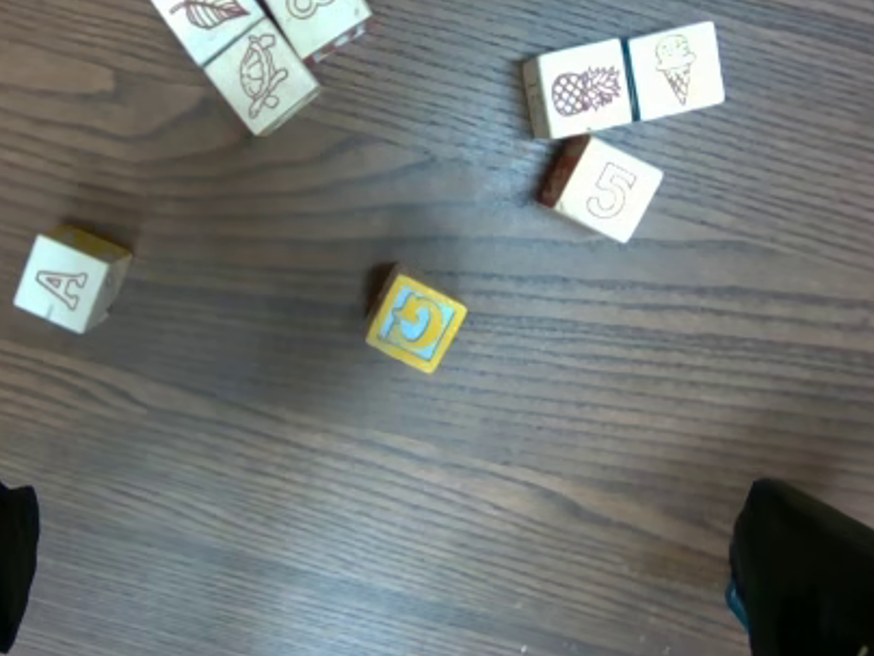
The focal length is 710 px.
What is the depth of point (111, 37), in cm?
28.0
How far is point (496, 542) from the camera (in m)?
0.313
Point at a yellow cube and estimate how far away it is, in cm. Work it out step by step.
Pixel: (420, 315)
Edge pixels: (379, 303), (451, 343)
Size in pixels = √((451 - 379)² + (343 - 303)²) = 82 px
Actual size ≈ 3.1 cm
Depth = focal length × actual size / size in pixels = 710 × 3.1 / 82 = 26.8 cm
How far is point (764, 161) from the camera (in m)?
0.281
